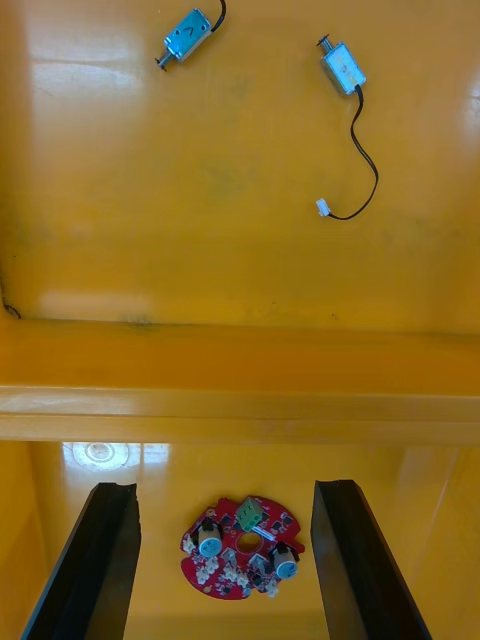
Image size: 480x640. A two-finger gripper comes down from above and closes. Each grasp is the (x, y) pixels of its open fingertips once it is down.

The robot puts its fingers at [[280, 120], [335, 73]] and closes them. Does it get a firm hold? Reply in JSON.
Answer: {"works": false, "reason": "finger_hits_object"}

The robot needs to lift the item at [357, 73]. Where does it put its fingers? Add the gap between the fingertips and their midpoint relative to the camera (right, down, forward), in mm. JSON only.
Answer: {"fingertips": [[308, 91], [363, 40]], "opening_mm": 34, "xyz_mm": [51, -119, 189]}

